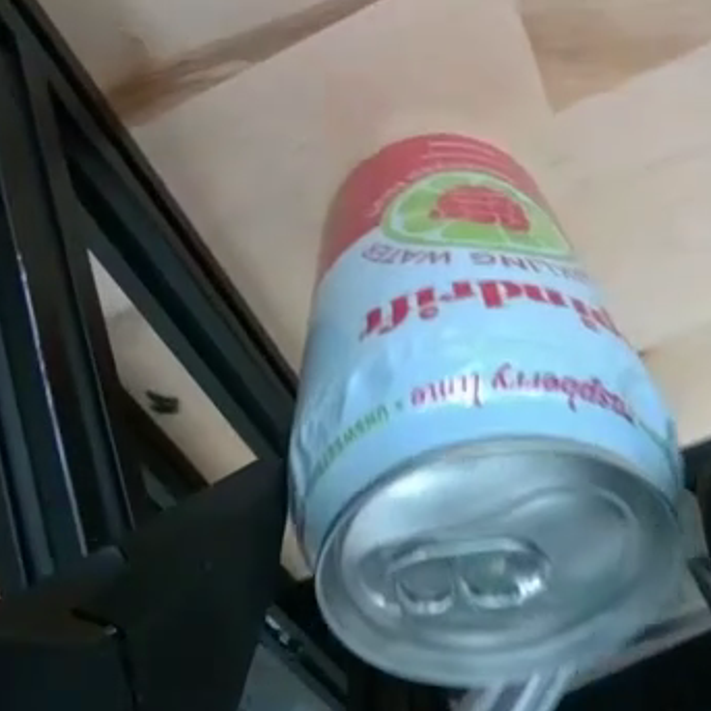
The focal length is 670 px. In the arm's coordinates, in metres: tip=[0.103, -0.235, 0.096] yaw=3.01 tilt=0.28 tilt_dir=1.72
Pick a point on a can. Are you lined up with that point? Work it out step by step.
Can: pixel (463, 442)
Spot straight below the gripper: (478, 489)
Gap right in the image: about -0.004 m
Gap up in the image: about 0.019 m
Image right, in the arm's axes = (cos(yaw), sin(yaw)) = (cos(3.01), sin(3.01)) = (-0.991, 0.131)
Image up, in the arm's axes = (-sin(yaw), cos(yaw)) = (-0.131, -0.991)
Move = gap right * image right + gap up * image up = -0.004 * (-0.991, 0.131) + 0.019 * (-0.131, -0.991) = (0.001, -0.019) m
New position = tip + move = (0.103, -0.235) + (0.001, -0.019) = (0.104, -0.254) m
Length of the move = sqrt(0.001^2 + (-0.019)^2) = 0.019 m
Lined up (within 0.02 m)? 0.019 < 0.02, so yes
